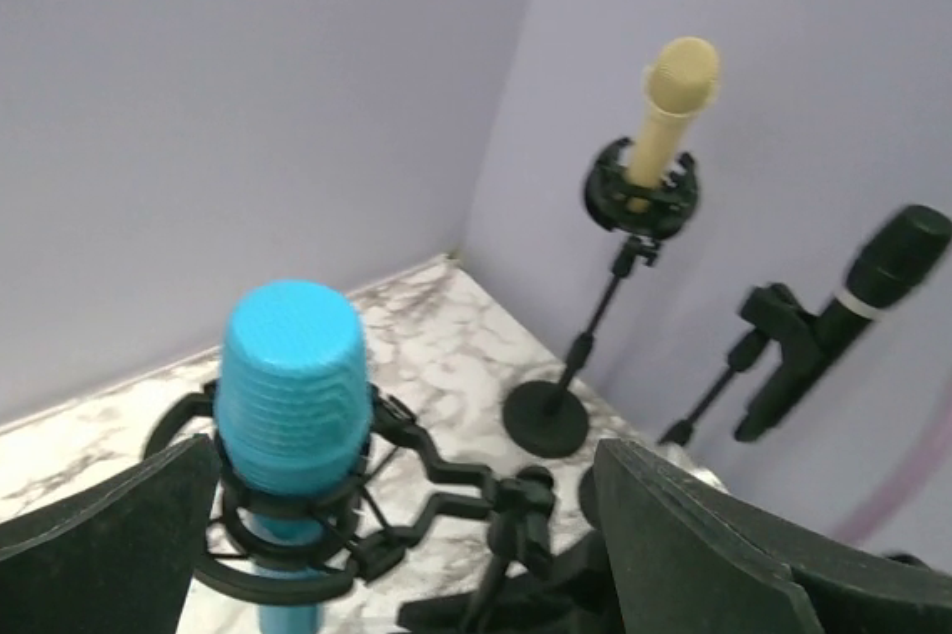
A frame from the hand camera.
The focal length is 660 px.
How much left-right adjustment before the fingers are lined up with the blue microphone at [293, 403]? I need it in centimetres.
3.1 centimetres left
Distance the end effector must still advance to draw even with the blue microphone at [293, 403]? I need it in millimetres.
approximately 22 millimetres
